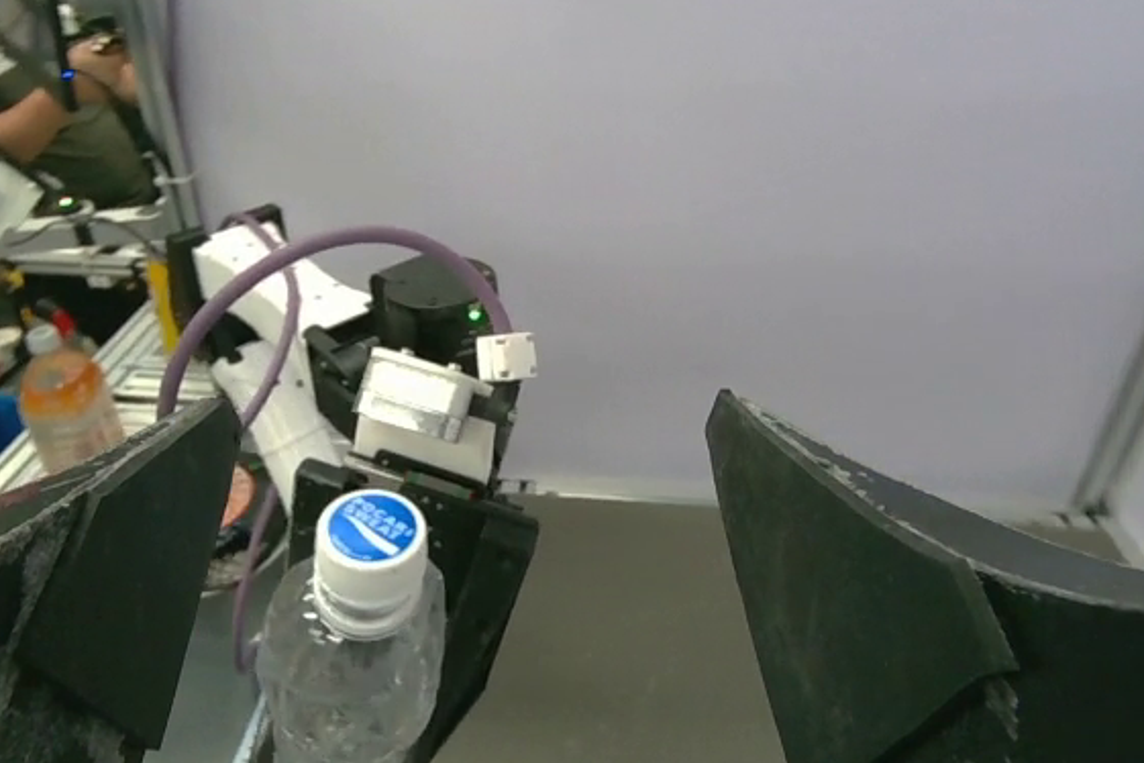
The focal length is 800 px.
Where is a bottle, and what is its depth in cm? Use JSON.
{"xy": [351, 653], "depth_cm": 23.1}
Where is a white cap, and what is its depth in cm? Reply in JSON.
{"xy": [374, 551], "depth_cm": 21.0}
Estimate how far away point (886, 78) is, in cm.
72.0
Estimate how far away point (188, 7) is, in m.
0.785
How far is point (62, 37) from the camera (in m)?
0.647
